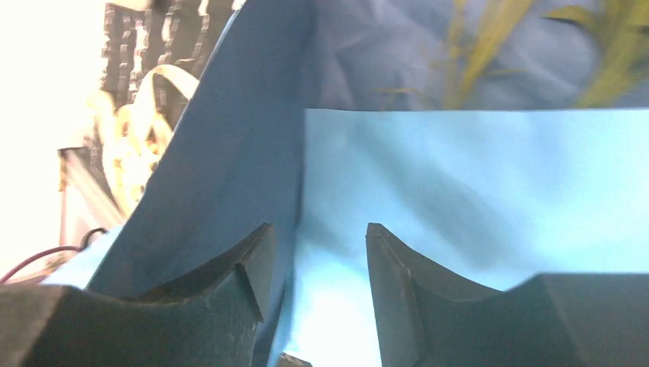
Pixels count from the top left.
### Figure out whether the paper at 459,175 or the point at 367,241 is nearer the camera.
The point at 367,241

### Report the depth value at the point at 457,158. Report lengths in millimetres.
222 millimetres

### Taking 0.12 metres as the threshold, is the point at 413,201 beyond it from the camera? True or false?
True

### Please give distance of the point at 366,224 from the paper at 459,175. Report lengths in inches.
3.0 inches

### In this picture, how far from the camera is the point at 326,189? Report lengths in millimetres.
275 millimetres

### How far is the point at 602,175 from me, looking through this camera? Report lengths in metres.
0.178 metres

